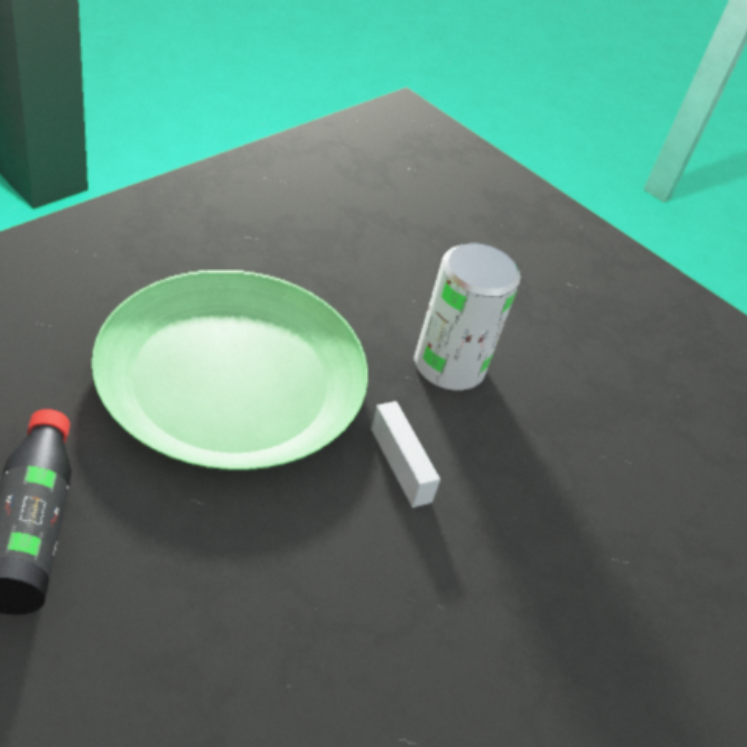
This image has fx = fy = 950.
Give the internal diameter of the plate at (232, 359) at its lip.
23 cm
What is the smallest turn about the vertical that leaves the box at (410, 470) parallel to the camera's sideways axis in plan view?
67 deg
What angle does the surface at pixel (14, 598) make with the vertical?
0 deg
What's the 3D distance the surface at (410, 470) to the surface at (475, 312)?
14 cm
